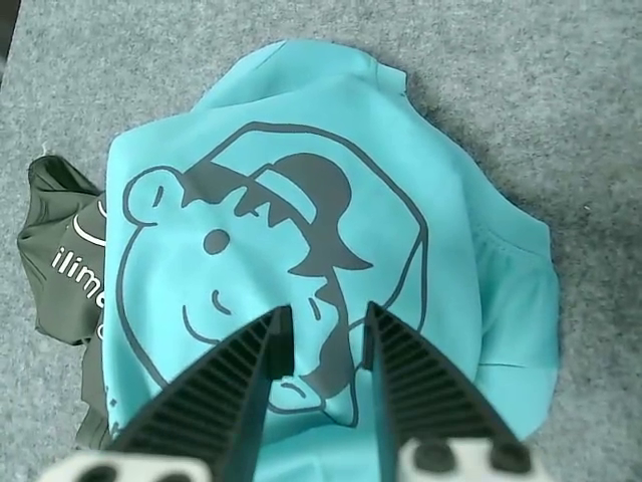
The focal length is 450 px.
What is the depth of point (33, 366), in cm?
33.5
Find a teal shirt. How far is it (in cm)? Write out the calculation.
Position in the image: (304, 191)
Opposite edges: (105, 261), (551, 261)
Span in pixels = 551 − 105 = 446 px
Real span ≈ 20.0 cm
Depth = focal length × real span / span in pixels = 450 × 20.0 / 446 = 20.2 cm
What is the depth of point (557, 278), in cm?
22.1
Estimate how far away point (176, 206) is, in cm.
18.3
